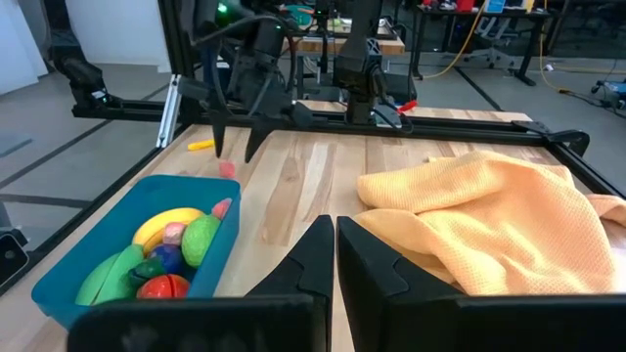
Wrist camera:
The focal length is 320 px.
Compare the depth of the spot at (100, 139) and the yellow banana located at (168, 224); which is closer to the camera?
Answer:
It's the yellow banana located at (168, 224).
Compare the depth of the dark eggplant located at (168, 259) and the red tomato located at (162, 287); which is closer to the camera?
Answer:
It's the red tomato.
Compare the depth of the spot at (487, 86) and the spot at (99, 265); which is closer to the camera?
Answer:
It's the spot at (99, 265).
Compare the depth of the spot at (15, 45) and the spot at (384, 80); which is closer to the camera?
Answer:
It's the spot at (384, 80).
